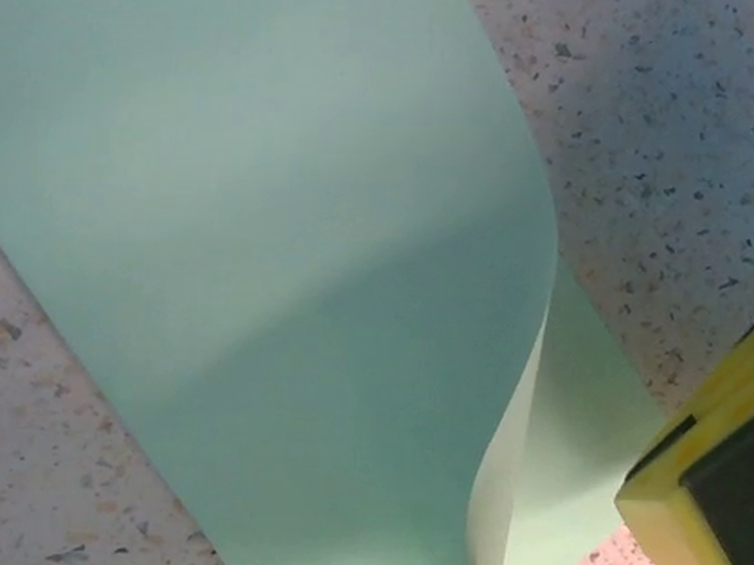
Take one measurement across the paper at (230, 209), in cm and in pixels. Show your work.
Real size ~ 11.0 cm
Opposite edges: (59, 332), (481, 31)
Size in pixels = sqrt((481 - 59)**2 + (332 - 31)**2) = 518 px
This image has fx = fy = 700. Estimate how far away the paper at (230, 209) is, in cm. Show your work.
Depth = focal length * real size / size in pixels = 700 * 11.0 / 518 = 14.9 cm
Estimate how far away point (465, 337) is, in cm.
15.3
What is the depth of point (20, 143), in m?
0.13
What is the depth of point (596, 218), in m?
0.16
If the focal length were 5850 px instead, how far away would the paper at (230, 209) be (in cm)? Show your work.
Depth = focal length * real size / size in pixels = 5850 * 11.0 / 518 = 124.2 cm
